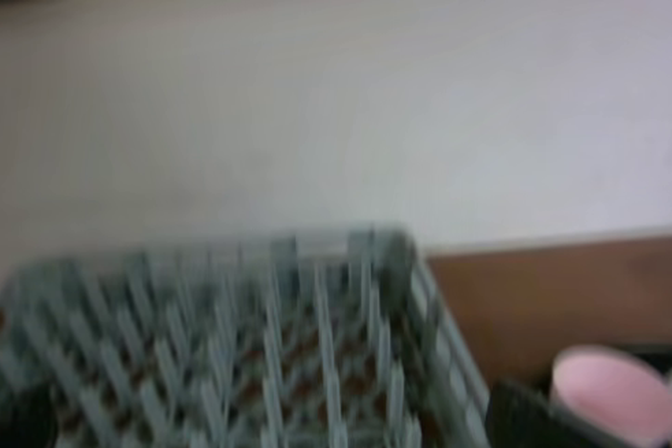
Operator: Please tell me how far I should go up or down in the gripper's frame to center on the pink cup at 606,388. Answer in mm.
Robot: 172 mm down
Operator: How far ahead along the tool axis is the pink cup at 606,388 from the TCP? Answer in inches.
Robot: 7.2 in
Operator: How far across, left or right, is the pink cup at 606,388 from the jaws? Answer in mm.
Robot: 254 mm to the right
